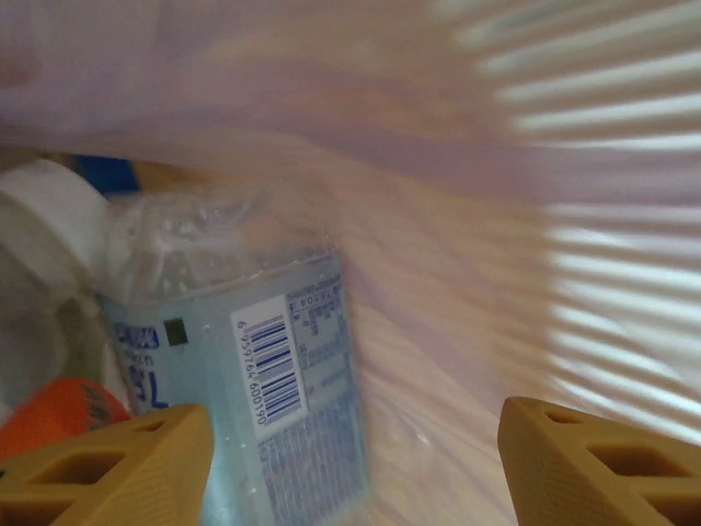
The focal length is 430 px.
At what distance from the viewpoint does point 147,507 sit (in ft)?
0.221

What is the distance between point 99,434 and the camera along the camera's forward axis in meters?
0.075

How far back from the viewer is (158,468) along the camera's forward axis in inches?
2.78

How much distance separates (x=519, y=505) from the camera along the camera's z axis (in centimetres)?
8.3

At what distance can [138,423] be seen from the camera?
8.0 cm

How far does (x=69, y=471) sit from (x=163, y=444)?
0.015m

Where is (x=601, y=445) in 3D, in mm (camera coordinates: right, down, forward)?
(43, 31, 70)

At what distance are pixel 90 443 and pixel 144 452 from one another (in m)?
0.012

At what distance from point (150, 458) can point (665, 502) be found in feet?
0.249

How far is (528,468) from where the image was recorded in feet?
0.258

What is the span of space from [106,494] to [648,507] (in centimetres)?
7.1

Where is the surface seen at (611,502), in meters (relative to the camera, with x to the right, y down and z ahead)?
(0.034, 0.031, 0.054)

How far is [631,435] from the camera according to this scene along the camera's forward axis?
7.1cm

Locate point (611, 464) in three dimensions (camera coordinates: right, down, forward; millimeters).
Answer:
(45, 34, 71)

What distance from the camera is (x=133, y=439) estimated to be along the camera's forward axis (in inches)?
2.88

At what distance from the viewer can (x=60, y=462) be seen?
0.225 ft

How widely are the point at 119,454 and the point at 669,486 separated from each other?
0.272ft
